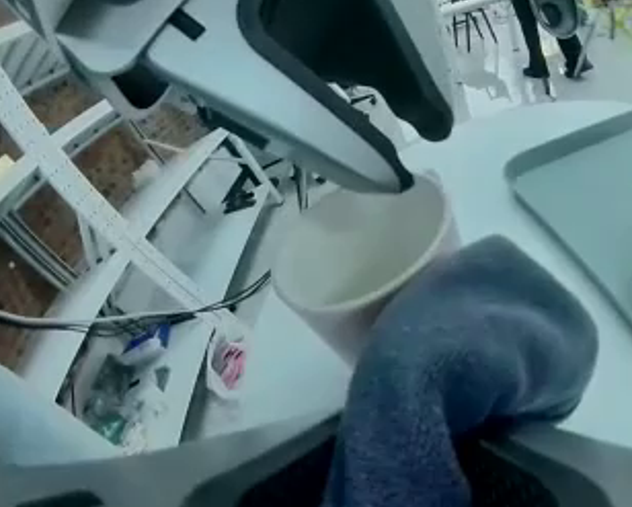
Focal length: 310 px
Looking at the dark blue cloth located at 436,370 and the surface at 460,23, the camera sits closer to the dark blue cloth located at 436,370.
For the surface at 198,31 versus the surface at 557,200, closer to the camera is the surface at 198,31.
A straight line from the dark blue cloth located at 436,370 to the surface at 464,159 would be 271 millimeters long.
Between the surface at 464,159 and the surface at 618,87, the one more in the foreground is the surface at 464,159.
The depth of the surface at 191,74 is 88 millimeters.
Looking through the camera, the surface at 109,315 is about 1376 millimeters away.
